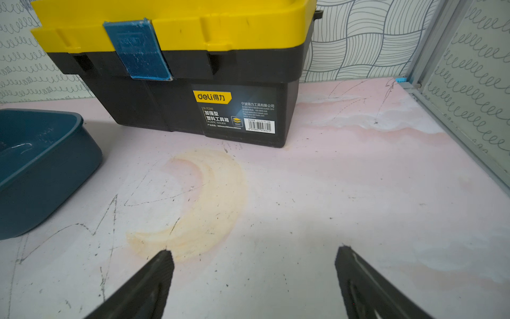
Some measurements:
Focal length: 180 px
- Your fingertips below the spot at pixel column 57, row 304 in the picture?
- no
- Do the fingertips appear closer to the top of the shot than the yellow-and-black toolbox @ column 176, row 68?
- no
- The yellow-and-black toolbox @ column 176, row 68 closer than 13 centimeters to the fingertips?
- no
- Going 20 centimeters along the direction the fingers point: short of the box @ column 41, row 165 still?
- no
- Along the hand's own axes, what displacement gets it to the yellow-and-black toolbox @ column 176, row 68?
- left 8.7 centimeters, up 8.0 centimeters and forward 15.6 centimeters
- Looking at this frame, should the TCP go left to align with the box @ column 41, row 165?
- yes
